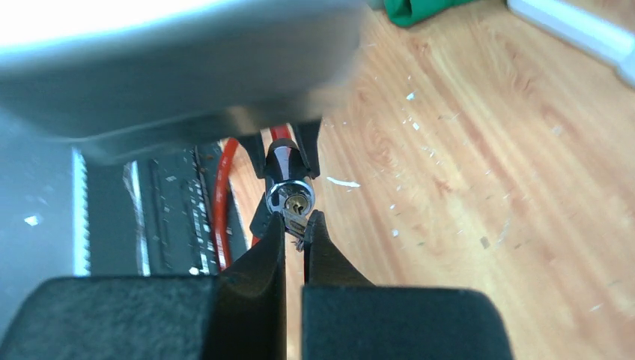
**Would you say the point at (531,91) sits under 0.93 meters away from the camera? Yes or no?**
Yes.

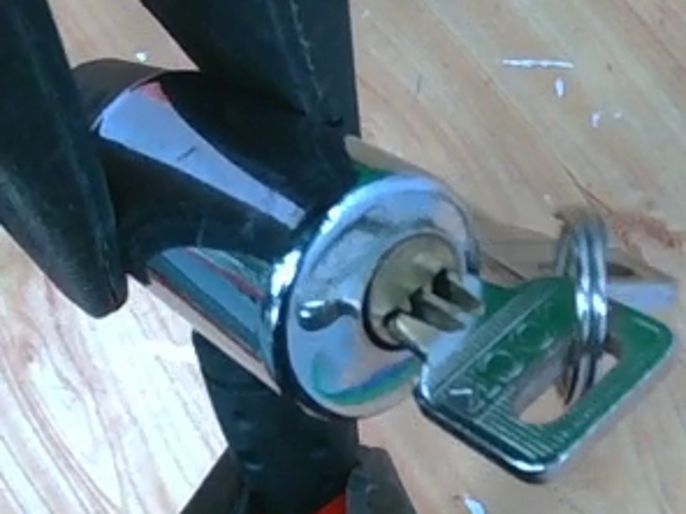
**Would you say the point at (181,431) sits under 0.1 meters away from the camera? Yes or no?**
No.

